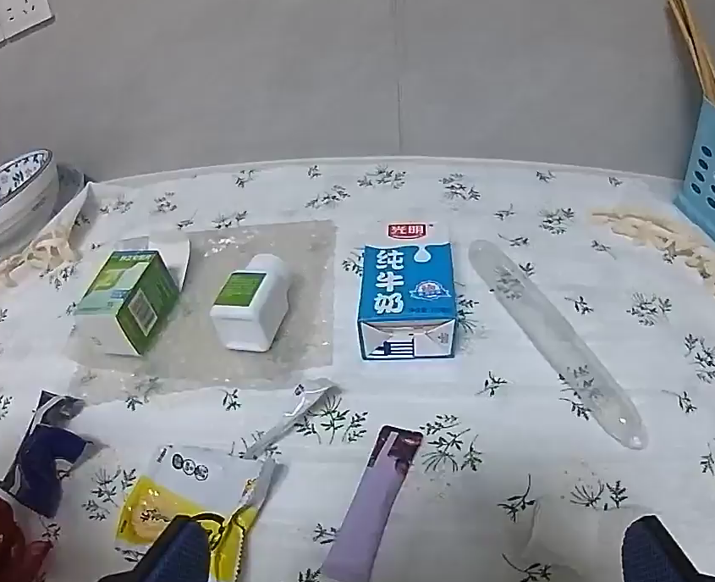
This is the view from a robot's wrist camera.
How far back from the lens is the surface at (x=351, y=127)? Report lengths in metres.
0.545 metres
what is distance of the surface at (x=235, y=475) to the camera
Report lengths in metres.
0.301 metres
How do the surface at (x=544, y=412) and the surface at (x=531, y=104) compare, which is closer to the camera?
The surface at (x=544, y=412)
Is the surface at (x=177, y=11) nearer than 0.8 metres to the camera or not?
Yes
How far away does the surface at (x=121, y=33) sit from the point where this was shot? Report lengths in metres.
0.489 metres
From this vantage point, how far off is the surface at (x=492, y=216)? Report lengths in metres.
0.469 metres
